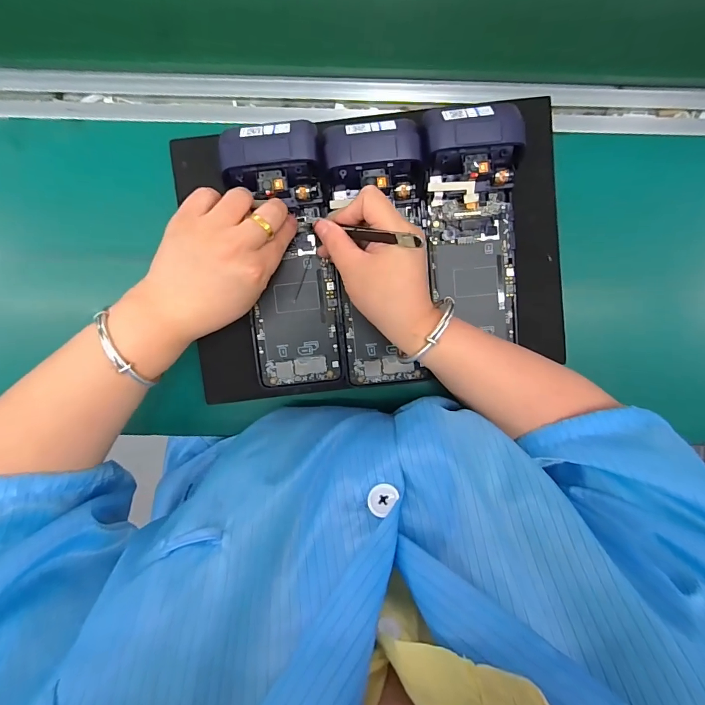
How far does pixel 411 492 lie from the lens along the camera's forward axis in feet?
0.821

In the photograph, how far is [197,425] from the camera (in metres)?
0.432

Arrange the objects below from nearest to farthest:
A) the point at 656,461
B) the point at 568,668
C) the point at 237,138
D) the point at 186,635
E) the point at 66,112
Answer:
the point at 568,668 → the point at 186,635 → the point at 656,461 → the point at 237,138 → the point at 66,112

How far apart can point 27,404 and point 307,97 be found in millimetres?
344

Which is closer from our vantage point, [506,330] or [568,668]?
[568,668]

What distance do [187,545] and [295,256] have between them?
0.232m

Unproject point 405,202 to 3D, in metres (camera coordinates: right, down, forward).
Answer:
(0.046, -0.133, 0.331)

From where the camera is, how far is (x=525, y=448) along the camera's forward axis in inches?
11.43

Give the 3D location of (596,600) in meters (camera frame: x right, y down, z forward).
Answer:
(0.115, 0.116, 0.195)

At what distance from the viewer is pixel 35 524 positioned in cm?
24.6

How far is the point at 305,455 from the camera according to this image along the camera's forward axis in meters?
0.272

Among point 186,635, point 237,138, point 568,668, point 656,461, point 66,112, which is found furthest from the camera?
point 66,112

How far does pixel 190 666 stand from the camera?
0.187 m

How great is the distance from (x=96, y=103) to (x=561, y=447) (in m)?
0.490

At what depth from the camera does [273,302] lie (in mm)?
353

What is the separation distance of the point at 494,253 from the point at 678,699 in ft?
0.956

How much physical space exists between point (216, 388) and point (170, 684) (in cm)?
22.5

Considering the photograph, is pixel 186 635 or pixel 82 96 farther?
pixel 82 96

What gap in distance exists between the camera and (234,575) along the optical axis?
0.695ft

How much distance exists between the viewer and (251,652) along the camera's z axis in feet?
0.661

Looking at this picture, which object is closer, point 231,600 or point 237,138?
point 231,600

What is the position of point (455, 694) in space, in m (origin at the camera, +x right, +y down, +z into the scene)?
(0.042, 0.139, 0.173)

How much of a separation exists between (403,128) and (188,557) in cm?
32.4
